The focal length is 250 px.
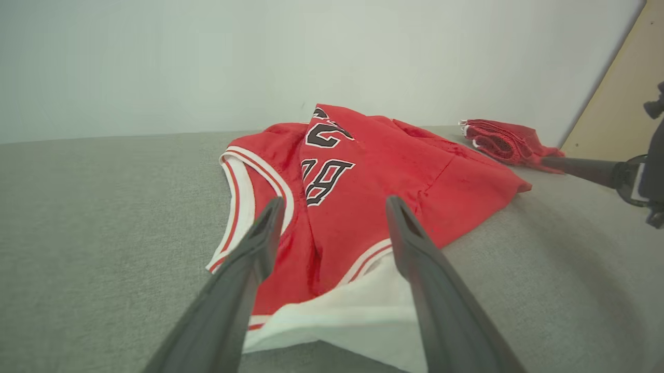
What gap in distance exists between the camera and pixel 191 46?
0.461 metres

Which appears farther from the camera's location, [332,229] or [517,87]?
[517,87]

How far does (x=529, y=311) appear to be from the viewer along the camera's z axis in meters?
0.208

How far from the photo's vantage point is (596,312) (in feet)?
0.710

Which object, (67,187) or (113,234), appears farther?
(67,187)

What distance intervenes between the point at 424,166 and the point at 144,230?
0.989ft

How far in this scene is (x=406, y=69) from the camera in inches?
25.53

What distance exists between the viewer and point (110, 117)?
0.471m

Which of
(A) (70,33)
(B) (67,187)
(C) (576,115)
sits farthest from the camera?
(C) (576,115)

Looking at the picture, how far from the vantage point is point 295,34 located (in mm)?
516

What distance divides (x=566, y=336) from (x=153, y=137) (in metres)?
0.514

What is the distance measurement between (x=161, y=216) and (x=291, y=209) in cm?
11.5

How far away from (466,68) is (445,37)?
0.128 metres

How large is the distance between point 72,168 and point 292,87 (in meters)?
0.425

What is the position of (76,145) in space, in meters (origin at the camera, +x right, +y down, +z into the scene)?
(-0.331, -0.065, 0.309)

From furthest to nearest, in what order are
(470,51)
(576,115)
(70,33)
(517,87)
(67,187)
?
(576,115) → (517,87) → (470,51) → (70,33) → (67,187)

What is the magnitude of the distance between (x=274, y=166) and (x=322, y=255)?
0.131m

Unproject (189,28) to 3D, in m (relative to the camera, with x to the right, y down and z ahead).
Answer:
(-0.261, -0.308, 0.445)

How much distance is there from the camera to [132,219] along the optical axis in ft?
0.698

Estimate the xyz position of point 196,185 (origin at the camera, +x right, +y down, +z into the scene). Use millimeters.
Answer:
(-142, -11, 261)

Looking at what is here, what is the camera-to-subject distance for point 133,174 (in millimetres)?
266

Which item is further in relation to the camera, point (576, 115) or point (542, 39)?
point (576, 115)

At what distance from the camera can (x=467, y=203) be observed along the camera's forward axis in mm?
294
